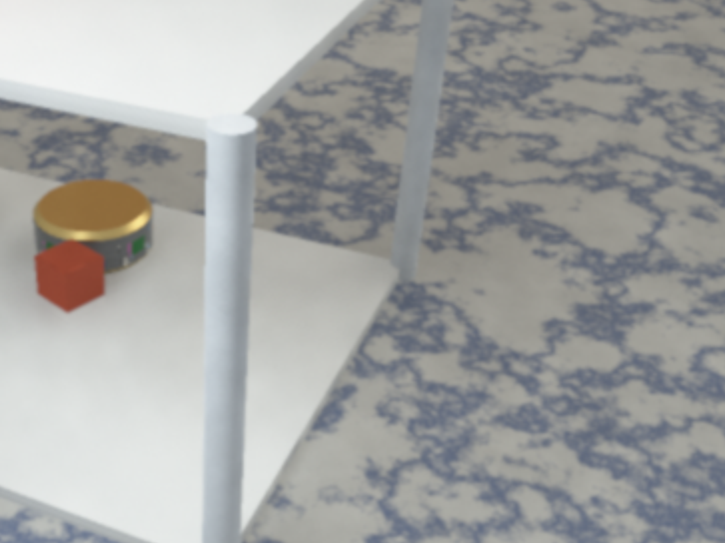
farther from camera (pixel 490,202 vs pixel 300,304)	pixel 490,202
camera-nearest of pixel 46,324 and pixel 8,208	pixel 46,324
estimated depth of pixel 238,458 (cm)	47.9
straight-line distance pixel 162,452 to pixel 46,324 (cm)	14.5
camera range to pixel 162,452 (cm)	58.9
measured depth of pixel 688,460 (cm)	64.5
